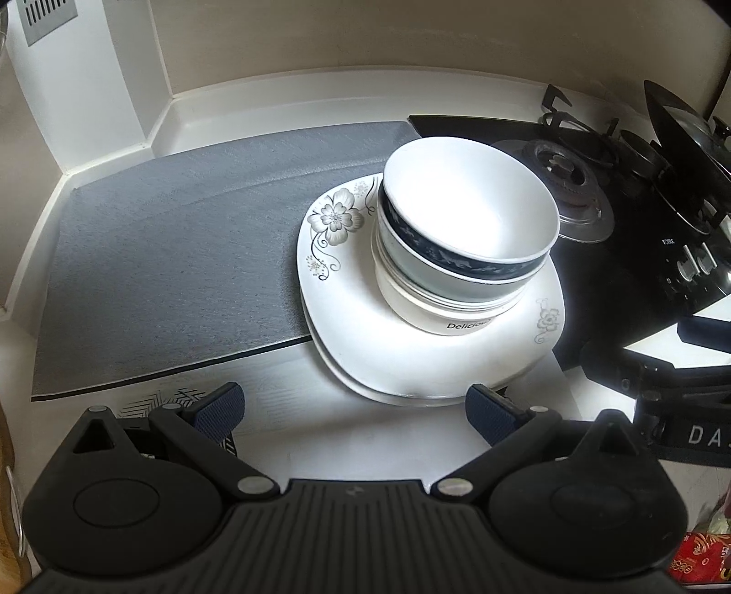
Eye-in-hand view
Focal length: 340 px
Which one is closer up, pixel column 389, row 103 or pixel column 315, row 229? Pixel column 315, row 229.
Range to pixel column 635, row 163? Roughly 391mm.
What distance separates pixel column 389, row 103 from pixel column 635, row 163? Roughly 423mm.
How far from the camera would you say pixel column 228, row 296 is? Roughly 277mm.
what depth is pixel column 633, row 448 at Roughly 62mm.
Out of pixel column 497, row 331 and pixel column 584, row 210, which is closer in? Pixel column 497, row 331.
